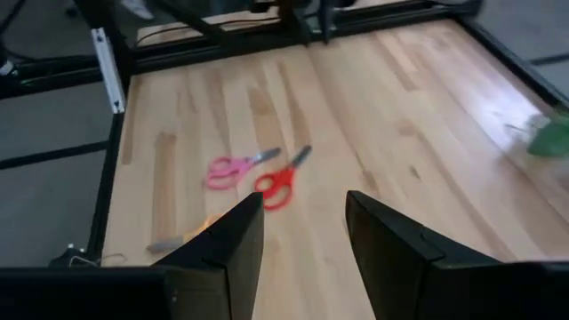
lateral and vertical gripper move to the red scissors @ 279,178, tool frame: 2 cm left; 12 cm down.
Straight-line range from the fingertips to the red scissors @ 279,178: 32 cm.
